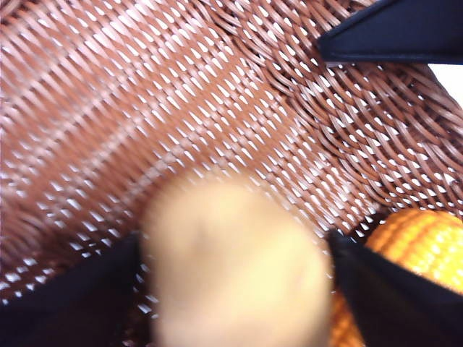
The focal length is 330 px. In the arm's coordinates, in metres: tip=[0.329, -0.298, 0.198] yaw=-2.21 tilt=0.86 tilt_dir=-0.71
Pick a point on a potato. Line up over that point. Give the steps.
Potato: pixel (235, 268)
Spot straight below the gripper: (236, 240)
Offset right in the image ≈ -0.002 m
Offset up in the image ≈ -0.015 m
Image right, in the arm's axes = (cos(yaw), sin(yaw)) = (cos(-2.21), sin(-2.21)) = (-0.597, -0.803)
Image up, in the arm's axes = (-sin(yaw), cos(yaw)) = (0.803, -0.597)
Move = offset right × image right + offset up × image up = -0.002 × (-0.597, -0.803) + (-0.015) × (0.803, -0.597) = (-0.011, 0.011) m
Goal = tip + move = (0.329, -0.298) + (-0.011, 0.011) = (0.318, -0.287) m
Distance to move = √((-0.011)² + 0.011²) = 0.016 m
Lined up before the move (within 0.02 m)? 0.016 < 0.02, so yes
